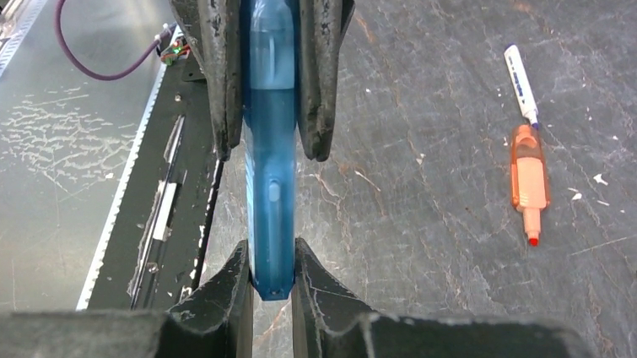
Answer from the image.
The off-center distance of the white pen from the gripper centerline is 9.6 in right.
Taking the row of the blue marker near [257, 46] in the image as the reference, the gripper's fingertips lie below it.
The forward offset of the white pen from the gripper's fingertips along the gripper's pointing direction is 10.0 in.
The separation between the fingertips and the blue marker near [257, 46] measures 3.4 in.
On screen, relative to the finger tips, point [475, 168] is higher.
